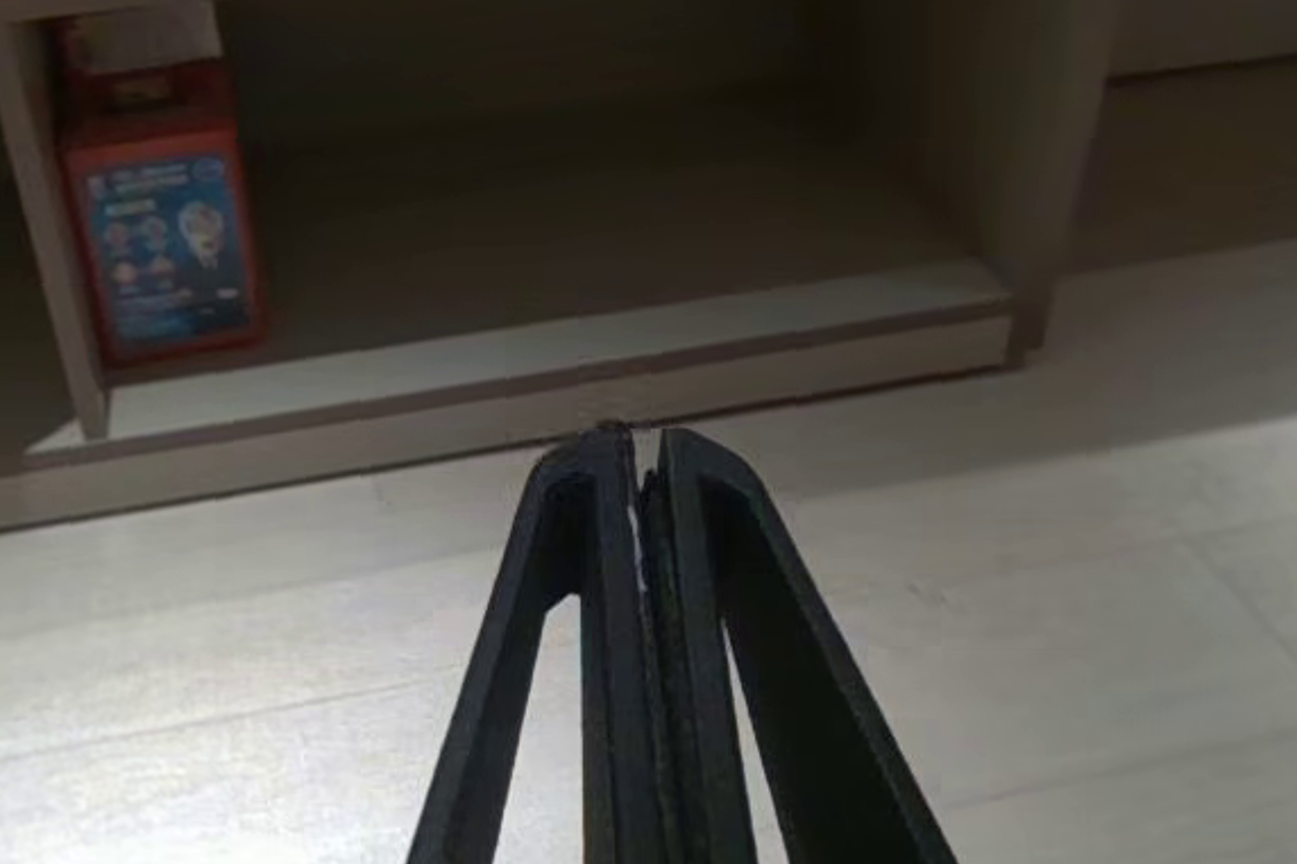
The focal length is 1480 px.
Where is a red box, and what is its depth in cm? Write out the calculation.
Position in the image: (148, 137)
Opposite edges: (137, 74), (184, 351)
Size in the image = sqrt((184 - 137)^2 + (351 - 74)^2) = 281 px
Actual size ≈ 22.4 cm
Depth = focal length * actual size / size in the image = 1480 * 22.4 / 281 = 118.0 cm
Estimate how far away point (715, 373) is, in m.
1.250
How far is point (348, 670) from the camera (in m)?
1.057
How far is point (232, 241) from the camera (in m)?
1.189
